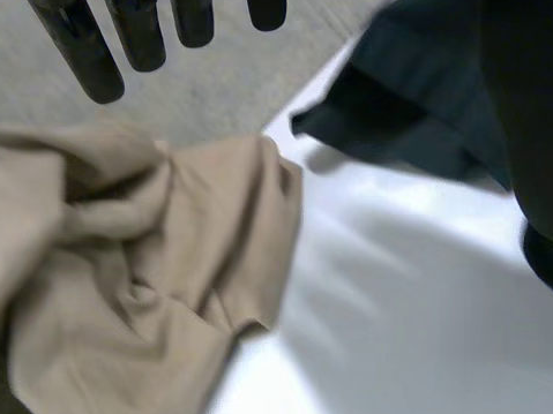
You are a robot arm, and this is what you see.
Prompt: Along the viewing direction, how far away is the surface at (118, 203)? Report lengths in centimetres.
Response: 29.1

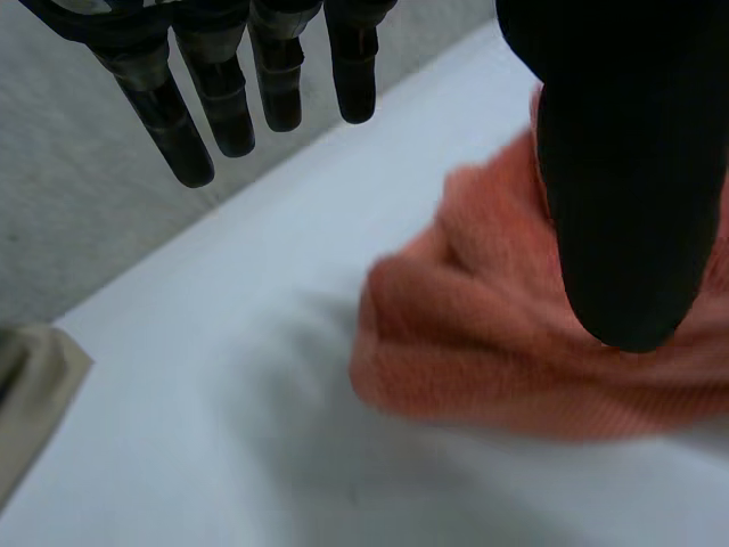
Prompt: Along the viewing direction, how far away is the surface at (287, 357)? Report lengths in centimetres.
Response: 22.3

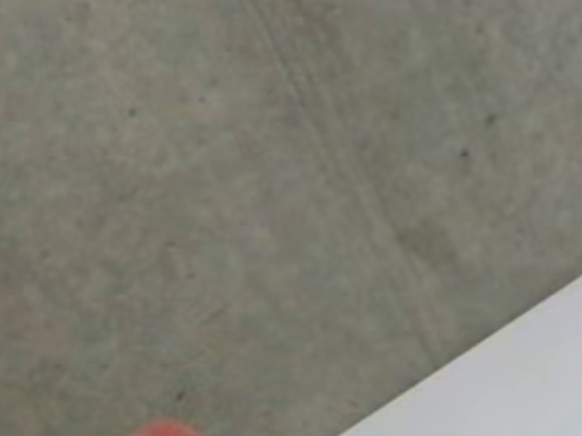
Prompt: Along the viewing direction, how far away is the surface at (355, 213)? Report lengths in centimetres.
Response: 72.0

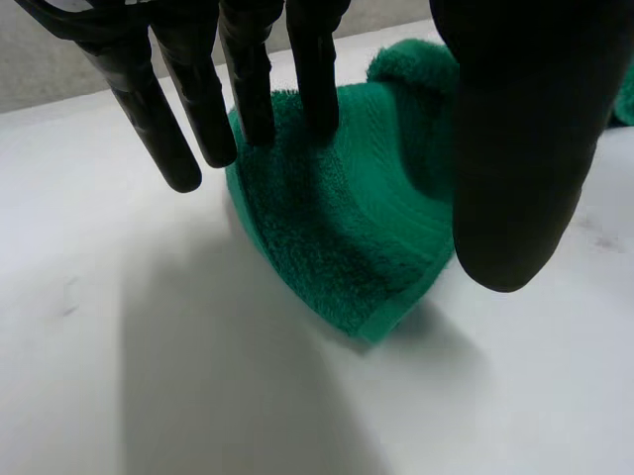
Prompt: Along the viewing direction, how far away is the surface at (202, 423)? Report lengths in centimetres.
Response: 22.2

